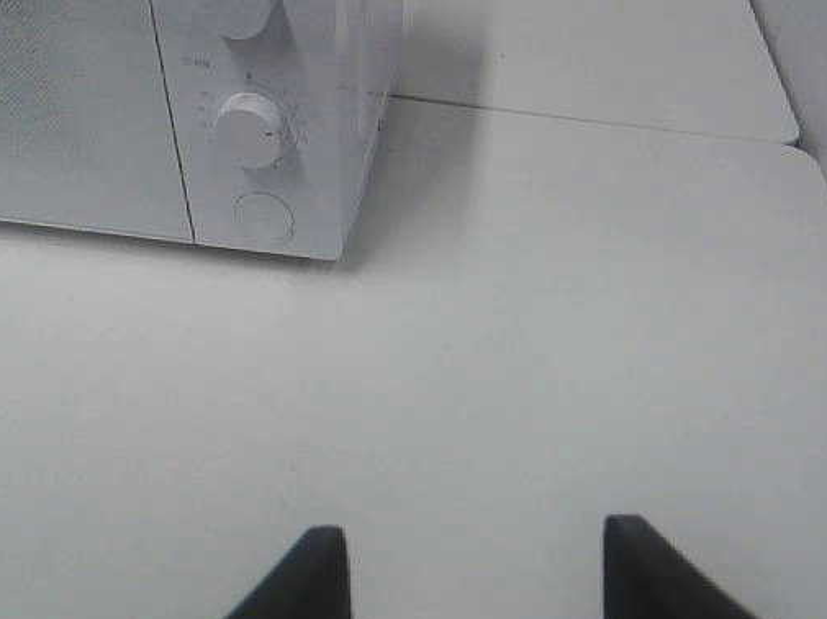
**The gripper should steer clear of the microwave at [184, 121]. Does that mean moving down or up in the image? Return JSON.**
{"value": "down"}

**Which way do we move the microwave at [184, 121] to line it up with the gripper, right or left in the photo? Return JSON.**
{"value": "right"}

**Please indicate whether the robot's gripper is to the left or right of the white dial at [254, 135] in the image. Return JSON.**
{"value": "right"}

